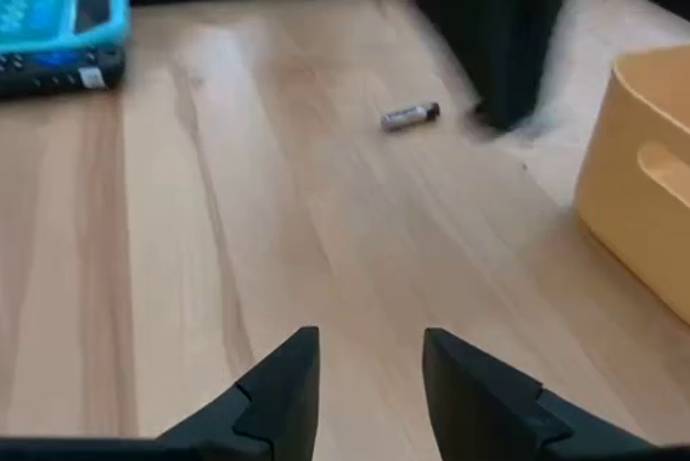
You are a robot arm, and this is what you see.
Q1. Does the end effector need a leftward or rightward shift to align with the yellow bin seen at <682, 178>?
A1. right

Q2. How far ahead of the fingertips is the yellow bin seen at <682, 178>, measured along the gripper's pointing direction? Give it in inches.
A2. 7.2

